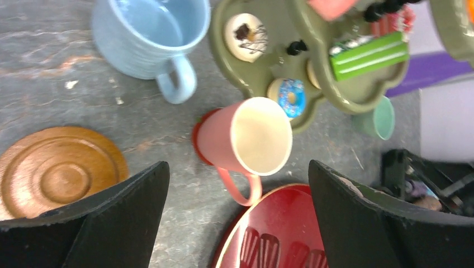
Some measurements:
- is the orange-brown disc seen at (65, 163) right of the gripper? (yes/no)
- No.
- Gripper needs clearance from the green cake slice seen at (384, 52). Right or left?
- Left.
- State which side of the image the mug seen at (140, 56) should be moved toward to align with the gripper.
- Right.
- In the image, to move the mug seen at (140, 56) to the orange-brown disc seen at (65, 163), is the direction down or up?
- Down.
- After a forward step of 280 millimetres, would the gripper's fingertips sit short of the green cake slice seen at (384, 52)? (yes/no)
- No.
